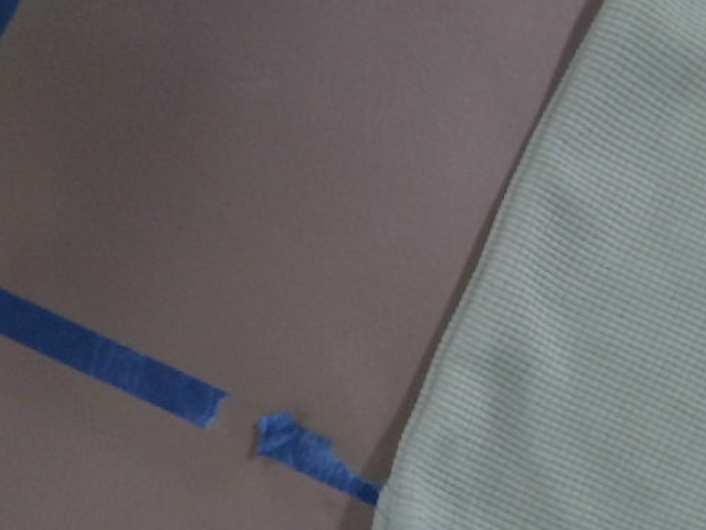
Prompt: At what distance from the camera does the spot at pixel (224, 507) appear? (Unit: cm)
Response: 16.4 cm

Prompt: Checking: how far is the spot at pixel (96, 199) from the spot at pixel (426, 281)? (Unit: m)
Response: 0.083 m

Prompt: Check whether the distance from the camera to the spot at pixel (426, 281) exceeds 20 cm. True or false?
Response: false

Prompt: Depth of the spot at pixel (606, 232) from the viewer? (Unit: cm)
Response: 16.6 cm

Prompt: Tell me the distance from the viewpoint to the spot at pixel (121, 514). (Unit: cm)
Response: 16.4 cm

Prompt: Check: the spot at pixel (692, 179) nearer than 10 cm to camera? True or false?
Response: false

